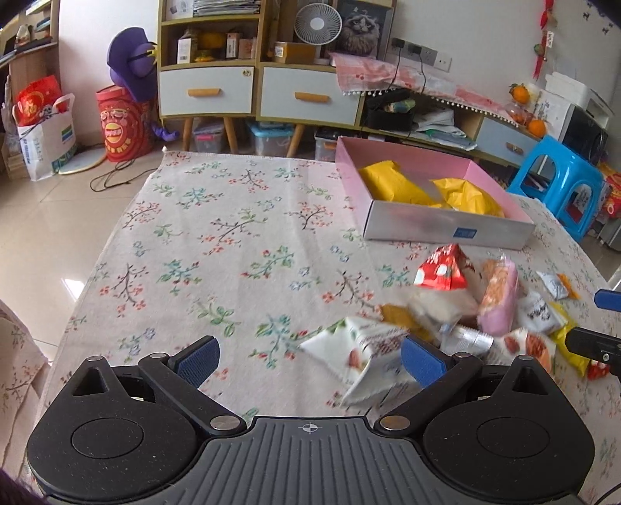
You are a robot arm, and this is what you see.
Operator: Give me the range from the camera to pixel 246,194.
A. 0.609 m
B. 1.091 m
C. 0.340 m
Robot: C
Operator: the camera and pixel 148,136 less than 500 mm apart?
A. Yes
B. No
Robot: B
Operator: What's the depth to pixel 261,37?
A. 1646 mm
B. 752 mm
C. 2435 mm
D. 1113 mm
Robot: B
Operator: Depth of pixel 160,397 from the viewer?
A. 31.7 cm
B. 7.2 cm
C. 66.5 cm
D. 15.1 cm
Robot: B
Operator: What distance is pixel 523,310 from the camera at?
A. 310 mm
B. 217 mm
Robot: B
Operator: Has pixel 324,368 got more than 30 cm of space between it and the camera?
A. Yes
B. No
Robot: B
